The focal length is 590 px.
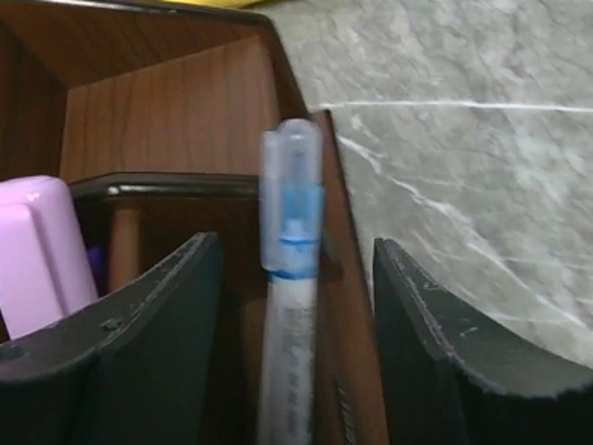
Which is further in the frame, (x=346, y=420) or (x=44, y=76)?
(x=44, y=76)

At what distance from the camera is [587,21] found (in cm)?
29.1

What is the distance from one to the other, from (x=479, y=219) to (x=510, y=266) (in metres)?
0.025

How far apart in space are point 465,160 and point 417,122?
3.2cm

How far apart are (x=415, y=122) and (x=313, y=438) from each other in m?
0.167

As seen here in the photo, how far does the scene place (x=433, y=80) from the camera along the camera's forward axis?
0.979ft

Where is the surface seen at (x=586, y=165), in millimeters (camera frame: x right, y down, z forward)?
(129, -25, 257)

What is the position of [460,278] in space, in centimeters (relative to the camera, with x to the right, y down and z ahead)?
(7.0, 2.3, 25.0)

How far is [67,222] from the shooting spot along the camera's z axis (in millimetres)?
151

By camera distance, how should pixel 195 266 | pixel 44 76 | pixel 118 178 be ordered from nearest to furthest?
pixel 195 266 < pixel 118 178 < pixel 44 76

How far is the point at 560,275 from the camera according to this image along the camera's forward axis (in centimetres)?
23.9

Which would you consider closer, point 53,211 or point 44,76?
point 53,211

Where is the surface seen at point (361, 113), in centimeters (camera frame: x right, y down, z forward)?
(3.4, -5.6, 30.1)

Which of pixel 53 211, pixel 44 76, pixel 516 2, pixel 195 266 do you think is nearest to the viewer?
pixel 195 266

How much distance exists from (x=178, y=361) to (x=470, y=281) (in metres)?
0.166

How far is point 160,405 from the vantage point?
100mm

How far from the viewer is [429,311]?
0.097 m

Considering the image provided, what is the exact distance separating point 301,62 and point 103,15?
0.140m

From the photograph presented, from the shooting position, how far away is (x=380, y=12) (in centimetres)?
32.9

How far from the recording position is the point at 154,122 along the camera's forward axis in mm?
214

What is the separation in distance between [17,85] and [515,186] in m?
0.205

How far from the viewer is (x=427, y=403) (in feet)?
0.257

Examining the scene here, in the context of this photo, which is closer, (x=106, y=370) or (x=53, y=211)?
(x=106, y=370)
